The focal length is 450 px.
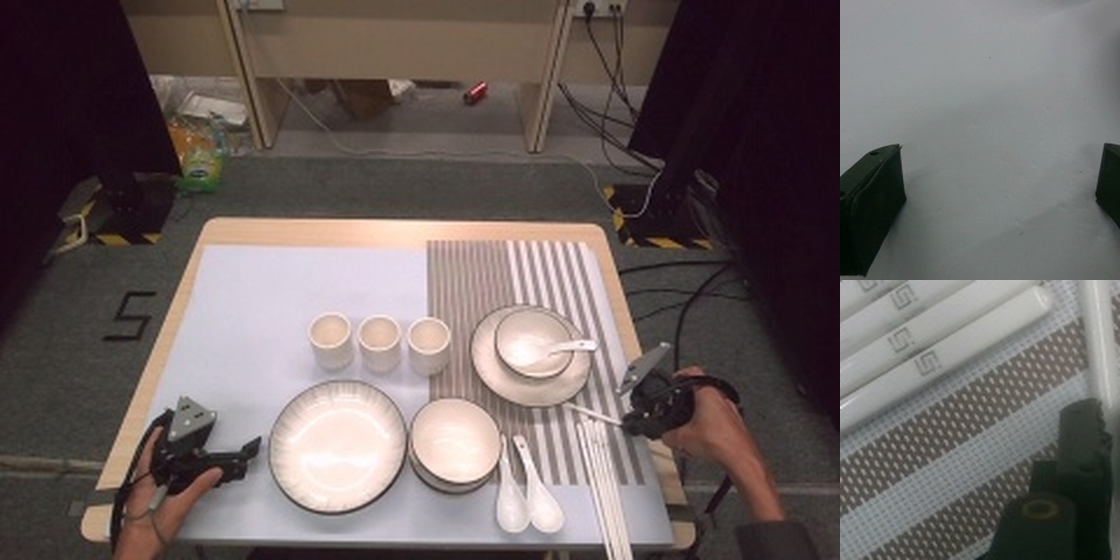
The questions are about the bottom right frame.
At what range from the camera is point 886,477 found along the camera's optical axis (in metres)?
0.117

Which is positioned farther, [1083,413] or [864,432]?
[864,432]

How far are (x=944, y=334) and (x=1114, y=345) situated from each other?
4.1 centimetres

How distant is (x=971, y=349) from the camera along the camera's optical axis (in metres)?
0.104

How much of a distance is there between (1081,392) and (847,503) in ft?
0.207

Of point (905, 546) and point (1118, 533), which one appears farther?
point (905, 546)

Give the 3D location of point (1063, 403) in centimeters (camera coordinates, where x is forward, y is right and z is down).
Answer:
(10.9, 2.1, -0.4)

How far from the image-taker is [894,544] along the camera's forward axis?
11.8 centimetres

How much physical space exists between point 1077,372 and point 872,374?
0.048 meters

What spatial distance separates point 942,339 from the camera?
10.6 centimetres

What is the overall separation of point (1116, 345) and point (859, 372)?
0.198ft

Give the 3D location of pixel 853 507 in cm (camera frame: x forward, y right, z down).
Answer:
(11.9, -3.0, 2.1)

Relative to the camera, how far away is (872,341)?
109 mm

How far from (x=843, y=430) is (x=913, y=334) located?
28mm

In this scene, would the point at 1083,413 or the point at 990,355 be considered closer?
the point at 1083,413

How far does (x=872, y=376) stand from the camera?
11.0cm

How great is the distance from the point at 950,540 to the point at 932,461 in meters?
0.020

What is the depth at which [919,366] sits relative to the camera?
0.106m

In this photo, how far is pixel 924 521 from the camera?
11.7 centimetres

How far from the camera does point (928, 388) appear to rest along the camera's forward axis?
0.113 metres

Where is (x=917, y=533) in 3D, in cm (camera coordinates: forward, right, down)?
(11.7, -1.4, 2.8)
